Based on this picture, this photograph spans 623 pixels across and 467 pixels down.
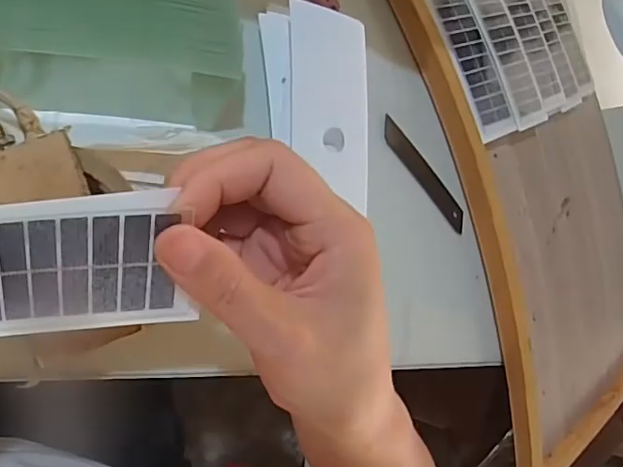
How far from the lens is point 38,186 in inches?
9.10

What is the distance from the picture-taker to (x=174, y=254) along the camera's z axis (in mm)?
187

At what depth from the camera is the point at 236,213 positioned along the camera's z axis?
0.241 meters

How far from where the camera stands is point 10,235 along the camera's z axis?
0.556ft

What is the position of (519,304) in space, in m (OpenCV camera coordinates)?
(0.179, 0.048, 0.463)

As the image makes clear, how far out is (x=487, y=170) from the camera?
44.8 centimetres

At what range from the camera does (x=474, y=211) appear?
0.454 metres

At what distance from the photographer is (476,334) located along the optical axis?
463mm

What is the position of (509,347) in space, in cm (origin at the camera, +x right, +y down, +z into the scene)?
(17.3, 8.4, 46.7)

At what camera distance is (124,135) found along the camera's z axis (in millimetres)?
292

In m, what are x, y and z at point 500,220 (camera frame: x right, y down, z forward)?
(0.157, -0.016, 0.455)

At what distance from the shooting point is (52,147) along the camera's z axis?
23.7cm
